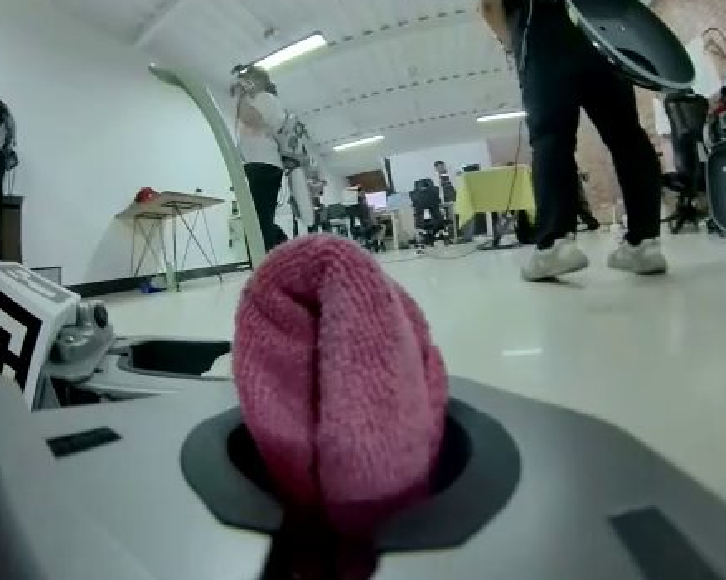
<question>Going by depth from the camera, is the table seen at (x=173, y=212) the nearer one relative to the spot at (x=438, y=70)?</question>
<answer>yes</answer>
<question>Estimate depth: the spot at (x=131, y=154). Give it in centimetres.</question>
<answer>About 169.1 centimetres from the camera.</answer>
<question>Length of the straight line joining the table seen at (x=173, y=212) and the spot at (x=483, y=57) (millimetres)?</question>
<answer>~4707 millimetres</answer>
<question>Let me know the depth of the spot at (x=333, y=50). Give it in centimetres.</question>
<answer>About 230.2 centimetres.</answer>
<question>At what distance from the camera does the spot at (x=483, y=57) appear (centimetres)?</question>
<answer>258.1 centimetres from the camera.</answer>
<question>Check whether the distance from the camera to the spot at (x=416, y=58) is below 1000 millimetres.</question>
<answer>no</answer>
